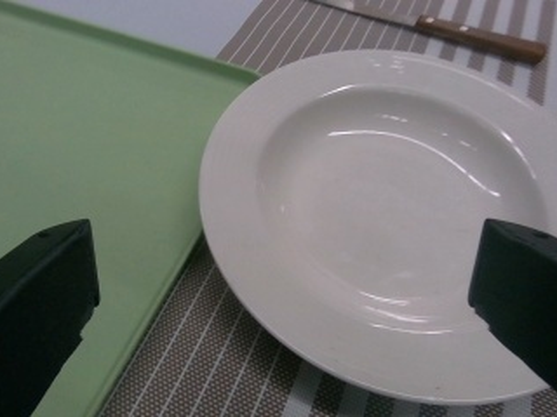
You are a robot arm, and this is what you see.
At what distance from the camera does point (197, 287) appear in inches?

8.1

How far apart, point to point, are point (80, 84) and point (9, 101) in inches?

2.1

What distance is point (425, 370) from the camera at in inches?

6.4

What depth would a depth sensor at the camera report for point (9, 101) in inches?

10.5

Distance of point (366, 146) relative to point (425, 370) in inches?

5.5

